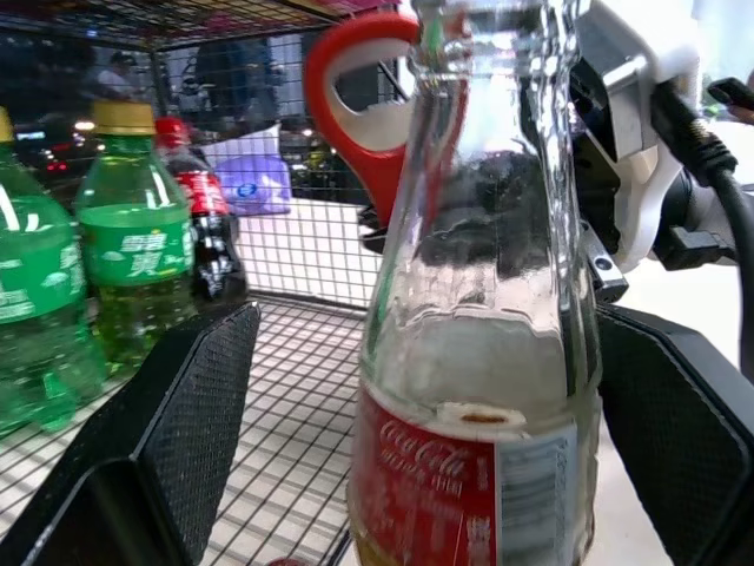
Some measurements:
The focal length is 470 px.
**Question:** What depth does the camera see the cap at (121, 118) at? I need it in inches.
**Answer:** approximately 9.7 inches

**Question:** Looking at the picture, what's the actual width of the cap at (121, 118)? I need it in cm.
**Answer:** approximately 1.8 centimeters

